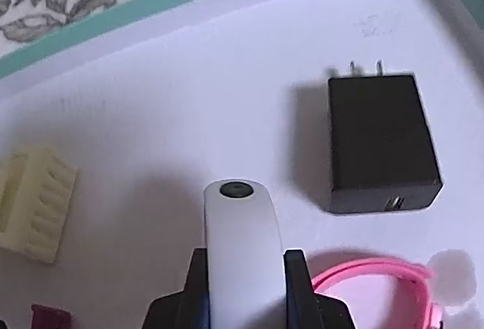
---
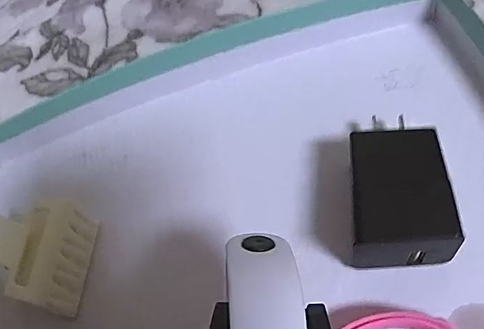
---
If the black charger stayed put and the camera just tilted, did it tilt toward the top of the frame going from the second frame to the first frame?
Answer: no
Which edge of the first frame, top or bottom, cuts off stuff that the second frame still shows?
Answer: top
